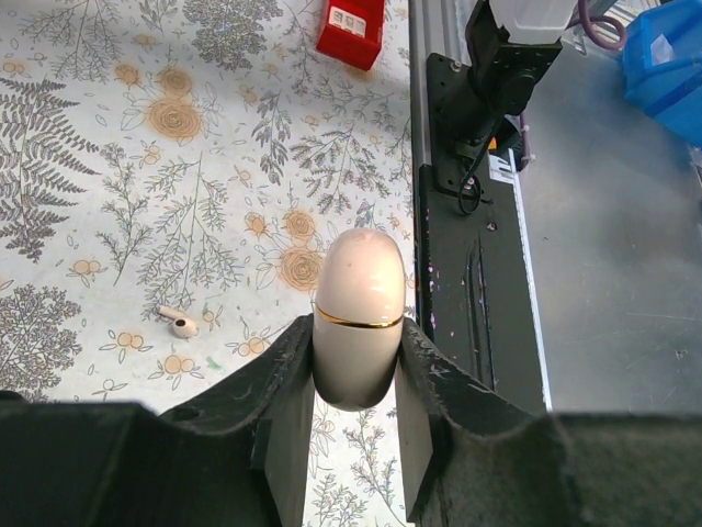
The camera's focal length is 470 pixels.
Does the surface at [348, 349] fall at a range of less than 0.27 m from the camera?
yes
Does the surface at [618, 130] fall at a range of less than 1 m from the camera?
yes
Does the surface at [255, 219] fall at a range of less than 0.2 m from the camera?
no
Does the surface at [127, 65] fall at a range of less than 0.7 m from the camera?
yes
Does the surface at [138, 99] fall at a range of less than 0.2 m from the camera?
no
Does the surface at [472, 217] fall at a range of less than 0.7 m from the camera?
yes
